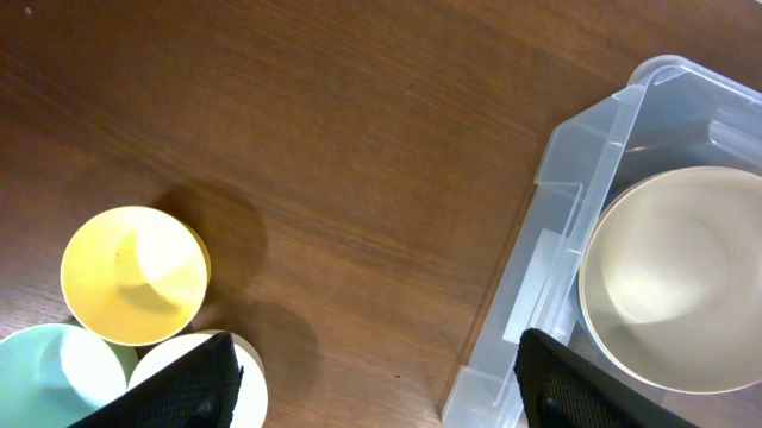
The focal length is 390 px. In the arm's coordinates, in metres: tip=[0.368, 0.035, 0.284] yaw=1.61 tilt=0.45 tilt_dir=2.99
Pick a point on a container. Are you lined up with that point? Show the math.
Container: at (679, 120)
Where the gripper would land: (354, 244)
Gap right in the picture ≈ 0.301 m
Gap up in the picture ≈ 0.120 m
Picture right, in the arm's axes = (cos(yaw), sin(yaw)) = (cos(1.61), sin(1.61)) = (-0.039, 0.999)
Picture up, in the arm's axes = (-sin(yaw), cos(yaw)) = (-0.999, -0.039)
Move = gap right × picture right + gap up × picture up = 0.301 × (-0.039, 0.999) + 0.120 × (-0.999, -0.039) = (-0.132, 0.296) m
Goal = tip + move = (0.368, 0.035) + (-0.132, 0.296) = (0.236, 0.331) m
Length of the move = √((-0.132)² + 0.296²) = 0.324 m
Lined up (within 0.02 m)? 0.324 ≥ 0.02, so no
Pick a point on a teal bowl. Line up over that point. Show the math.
Teal bowl: at (64, 370)
Where the gripper would land: (354, 244)
Gap right in the picture ≈ -0.278 m
Gap up in the picture ≈ -0.123 m
Picture right, in the arm's axes = (cos(yaw), sin(yaw)) = (cos(1.61), sin(1.61)) = (-0.039, 0.999)
Picture up, in the arm's axes = (-sin(yaw), cos(yaw)) = (-0.999, -0.039)
Move = gap right × picture right + gap up × picture up = -0.278 × (-0.039, 0.999) + (-0.123) × (-0.999, -0.039) = (0.134, -0.273) m
Goal = tip + move = (0.368, 0.035) + (0.134, -0.273) = (0.502, -0.238) m
Length of the move = √(0.134² + (-0.273)²) = 0.304 m
Lined up to begin with (within 0.02 m)? 0.304 ≥ 0.02, so no
